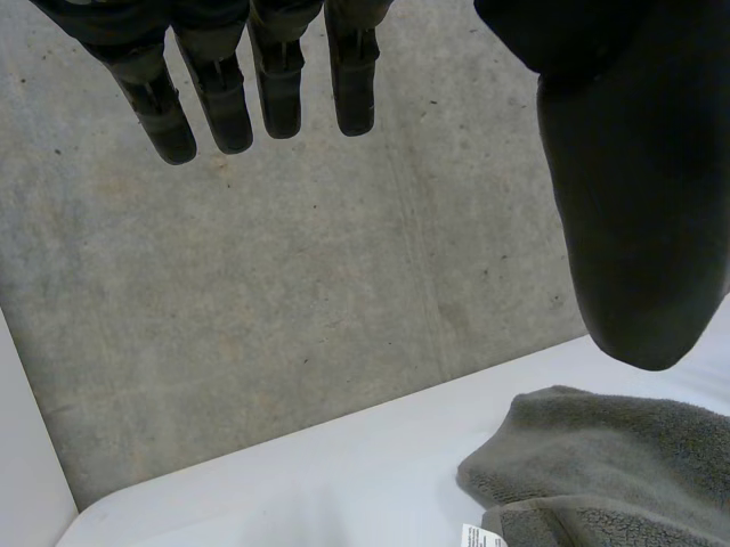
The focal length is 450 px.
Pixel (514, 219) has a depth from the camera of 28.0 inches.
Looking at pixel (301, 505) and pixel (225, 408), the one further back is pixel (225, 408).
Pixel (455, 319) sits 27.9 inches from the camera.
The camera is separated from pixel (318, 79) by 25.0 inches.
